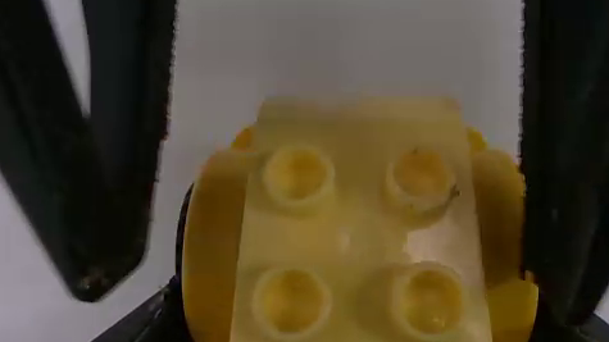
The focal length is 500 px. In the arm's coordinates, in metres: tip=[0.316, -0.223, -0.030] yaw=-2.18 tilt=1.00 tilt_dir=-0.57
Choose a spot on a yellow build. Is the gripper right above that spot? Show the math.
Yellow build: at (357, 244)
Spot straight below the gripper: (352, 308)
Gap right in the image: about 0.003 m
Gap up in the image: about 0.002 m
Image right, in the arm's axes = (cos(yaw), sin(yaw)) = (cos(-2.18), sin(-2.18)) = (-0.572, -0.820)
Image up, in the arm's axes = (-sin(yaw), cos(yaw)) = (0.820, -0.572)
Move = gap right * image right + gap up * image up = 0.003 * (-0.572, -0.820) + 0.002 * (0.820, -0.572) = (0.000, -0.004) m
Goal = tip + move = (0.316, -0.223) + (0.000, -0.004) = (0.316, -0.227) m
Length of the move = sqrt(0.000^2 + (-0.004)^2) = 0.004 m
Lined up (within 0.02 m)? 0.004 < 0.02, so yes
